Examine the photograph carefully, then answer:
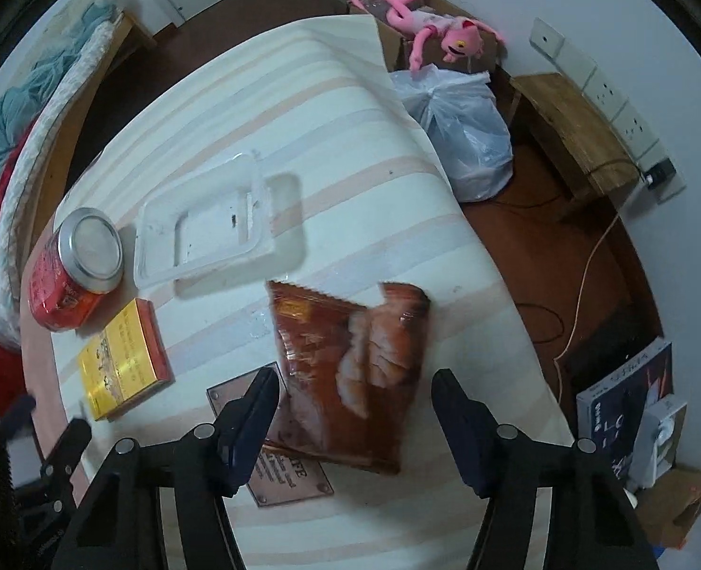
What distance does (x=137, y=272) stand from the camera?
157 millimetres

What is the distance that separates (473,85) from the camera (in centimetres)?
45.3

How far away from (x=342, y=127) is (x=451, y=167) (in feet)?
1.488

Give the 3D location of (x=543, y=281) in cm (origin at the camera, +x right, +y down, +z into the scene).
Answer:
(40.7, -1.3, 52.0)

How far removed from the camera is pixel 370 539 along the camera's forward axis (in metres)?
0.109

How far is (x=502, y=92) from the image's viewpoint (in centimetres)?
48.0

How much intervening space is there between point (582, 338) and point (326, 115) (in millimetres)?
650

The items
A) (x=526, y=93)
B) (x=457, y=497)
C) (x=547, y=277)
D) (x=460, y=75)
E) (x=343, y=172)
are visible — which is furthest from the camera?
(x=547, y=277)

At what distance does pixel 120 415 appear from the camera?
148mm

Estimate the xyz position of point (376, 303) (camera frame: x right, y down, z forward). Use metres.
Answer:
(0.012, 0.008, 0.131)

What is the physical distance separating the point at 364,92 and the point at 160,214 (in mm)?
160

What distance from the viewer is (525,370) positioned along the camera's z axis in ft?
0.387

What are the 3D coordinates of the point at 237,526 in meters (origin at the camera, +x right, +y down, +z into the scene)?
(-0.070, 0.144, 0.121)

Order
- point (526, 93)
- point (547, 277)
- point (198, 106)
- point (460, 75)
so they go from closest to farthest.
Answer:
point (198, 106) < point (526, 93) < point (460, 75) < point (547, 277)

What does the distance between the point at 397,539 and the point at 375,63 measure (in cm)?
38.3

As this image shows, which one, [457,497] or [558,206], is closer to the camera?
[457,497]

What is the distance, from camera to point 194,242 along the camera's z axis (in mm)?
157

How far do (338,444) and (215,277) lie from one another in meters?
0.107

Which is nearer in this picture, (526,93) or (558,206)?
(526,93)

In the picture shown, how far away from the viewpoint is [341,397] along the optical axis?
0.112m

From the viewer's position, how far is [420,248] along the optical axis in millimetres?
132

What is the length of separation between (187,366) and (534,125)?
69.7 cm
